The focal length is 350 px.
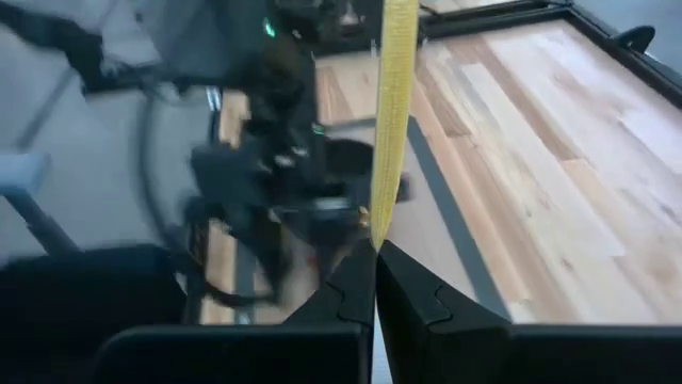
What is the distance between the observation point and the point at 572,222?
1.387 ft

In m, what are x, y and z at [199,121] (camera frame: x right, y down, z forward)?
(-0.272, -0.140, 0.654)

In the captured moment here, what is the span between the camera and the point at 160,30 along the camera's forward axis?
190 mm

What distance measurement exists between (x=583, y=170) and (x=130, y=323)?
24.03 inches

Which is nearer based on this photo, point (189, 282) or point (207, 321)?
point (207, 321)

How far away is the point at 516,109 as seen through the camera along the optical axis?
0.561 metres

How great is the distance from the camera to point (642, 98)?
0.550m

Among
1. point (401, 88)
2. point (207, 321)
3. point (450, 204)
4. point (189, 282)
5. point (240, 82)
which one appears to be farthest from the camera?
point (450, 204)

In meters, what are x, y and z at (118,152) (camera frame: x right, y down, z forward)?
(-0.431, -0.082, 0.659)

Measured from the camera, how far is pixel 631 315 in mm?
350

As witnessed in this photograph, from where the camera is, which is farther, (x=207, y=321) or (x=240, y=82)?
(x=207, y=321)

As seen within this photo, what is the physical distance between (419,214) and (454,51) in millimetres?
407

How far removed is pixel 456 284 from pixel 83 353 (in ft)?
1.399

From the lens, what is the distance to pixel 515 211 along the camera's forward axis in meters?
0.440

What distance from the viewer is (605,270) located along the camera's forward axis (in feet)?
1.250

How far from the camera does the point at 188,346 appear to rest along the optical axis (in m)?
0.035

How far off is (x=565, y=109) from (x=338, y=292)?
2.041 feet

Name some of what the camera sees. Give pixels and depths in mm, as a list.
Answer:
- thin yellow strip (394, 107): 94 mm
